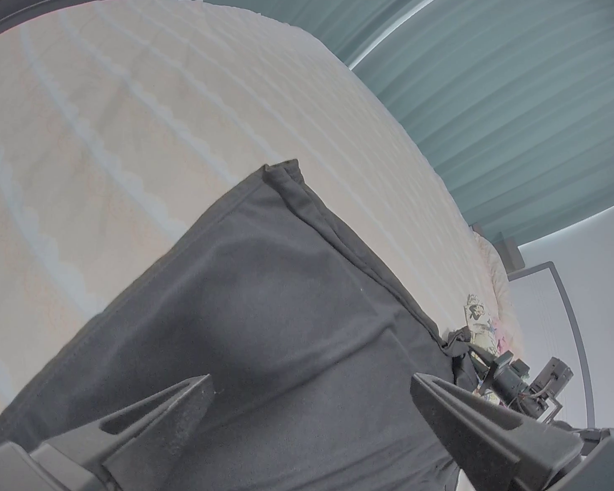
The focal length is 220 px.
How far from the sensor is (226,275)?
14.9 cm

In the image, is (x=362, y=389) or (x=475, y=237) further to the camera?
(x=475, y=237)

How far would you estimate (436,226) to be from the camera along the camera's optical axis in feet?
1.933

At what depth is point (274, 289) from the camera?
170mm

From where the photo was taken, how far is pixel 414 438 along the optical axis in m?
0.190

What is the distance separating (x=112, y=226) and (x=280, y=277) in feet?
0.438

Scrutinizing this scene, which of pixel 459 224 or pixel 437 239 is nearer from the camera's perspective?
pixel 437 239

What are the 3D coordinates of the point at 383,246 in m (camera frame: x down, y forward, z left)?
(0.000, 0.320, -0.116)

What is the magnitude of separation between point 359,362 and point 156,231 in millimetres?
213

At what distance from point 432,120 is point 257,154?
56.12 inches

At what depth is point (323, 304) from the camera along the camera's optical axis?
7.71 inches

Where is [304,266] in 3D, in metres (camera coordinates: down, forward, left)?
(0.019, 0.200, 0.002)

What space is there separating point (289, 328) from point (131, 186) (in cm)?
16.7

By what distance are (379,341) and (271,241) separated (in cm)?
16.4

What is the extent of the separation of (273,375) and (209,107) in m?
0.283

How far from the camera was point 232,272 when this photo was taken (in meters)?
0.153

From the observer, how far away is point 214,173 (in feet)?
0.617

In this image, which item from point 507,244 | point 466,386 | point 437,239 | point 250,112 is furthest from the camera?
point 507,244

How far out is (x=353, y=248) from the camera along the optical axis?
0.254 metres

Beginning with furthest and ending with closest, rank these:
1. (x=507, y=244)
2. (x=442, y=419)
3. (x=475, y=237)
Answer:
(x=507, y=244)
(x=475, y=237)
(x=442, y=419)

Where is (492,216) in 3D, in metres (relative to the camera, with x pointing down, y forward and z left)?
(-0.269, 1.354, -1.418)

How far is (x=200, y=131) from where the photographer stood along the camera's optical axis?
19.9 centimetres

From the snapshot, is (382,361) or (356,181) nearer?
(382,361)
